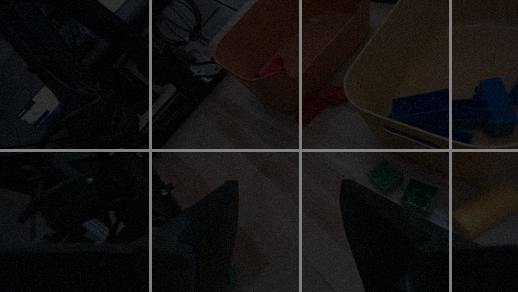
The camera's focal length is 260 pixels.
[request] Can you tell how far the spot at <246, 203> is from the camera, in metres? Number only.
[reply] 0.449
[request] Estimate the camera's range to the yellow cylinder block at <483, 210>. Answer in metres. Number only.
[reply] 0.267
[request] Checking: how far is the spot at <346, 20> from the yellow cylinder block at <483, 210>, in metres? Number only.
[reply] 0.419
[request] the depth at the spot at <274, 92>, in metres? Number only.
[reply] 0.426
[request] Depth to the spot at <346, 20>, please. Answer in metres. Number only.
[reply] 0.530
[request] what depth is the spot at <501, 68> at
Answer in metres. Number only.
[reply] 0.344
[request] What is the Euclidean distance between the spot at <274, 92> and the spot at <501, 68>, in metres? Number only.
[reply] 0.308
